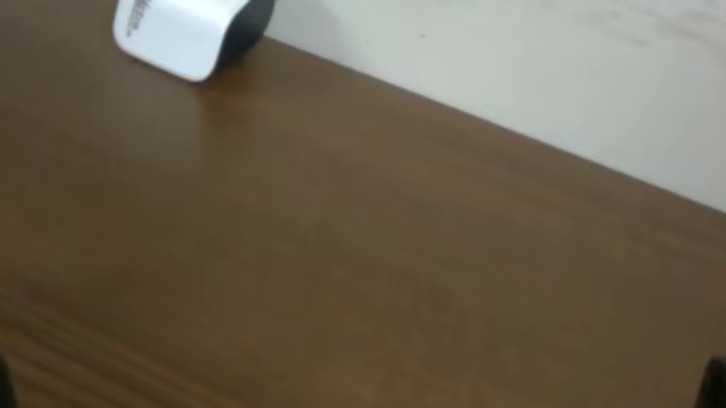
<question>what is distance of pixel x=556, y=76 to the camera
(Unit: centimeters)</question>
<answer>59.9 centimetres</answer>
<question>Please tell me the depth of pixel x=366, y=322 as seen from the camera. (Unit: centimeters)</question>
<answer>37.3 centimetres</answer>
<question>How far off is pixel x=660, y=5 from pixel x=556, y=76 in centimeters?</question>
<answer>9.9 centimetres</answer>
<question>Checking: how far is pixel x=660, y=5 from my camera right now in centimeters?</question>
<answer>54.8 centimetres</answer>
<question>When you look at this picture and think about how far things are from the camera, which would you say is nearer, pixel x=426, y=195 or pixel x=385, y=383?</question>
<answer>pixel x=385, y=383</answer>
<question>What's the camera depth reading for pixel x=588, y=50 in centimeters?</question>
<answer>58.0 centimetres</answer>
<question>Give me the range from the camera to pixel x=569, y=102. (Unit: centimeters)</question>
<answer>60.7 centimetres</answer>
